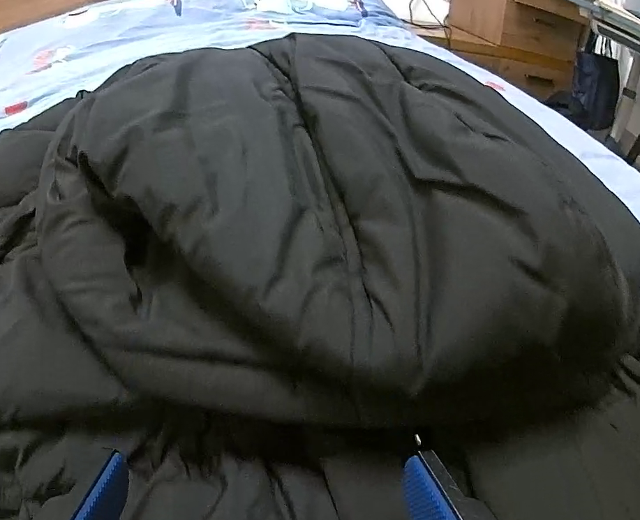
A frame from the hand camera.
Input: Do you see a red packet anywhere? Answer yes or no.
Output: No
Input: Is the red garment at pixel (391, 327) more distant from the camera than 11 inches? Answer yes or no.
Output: No red garment in view
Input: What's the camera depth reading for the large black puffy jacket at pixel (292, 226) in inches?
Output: 5.5 inches
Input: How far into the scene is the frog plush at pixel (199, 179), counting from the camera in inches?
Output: Not in this picture
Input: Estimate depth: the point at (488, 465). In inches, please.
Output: 5.9 inches
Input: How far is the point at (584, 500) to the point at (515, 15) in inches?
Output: 71.5 inches
